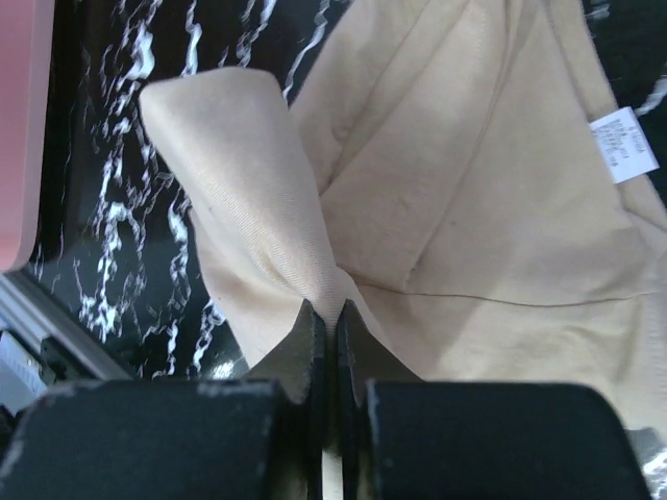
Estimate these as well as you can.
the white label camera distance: 188 mm
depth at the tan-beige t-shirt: 221 mm
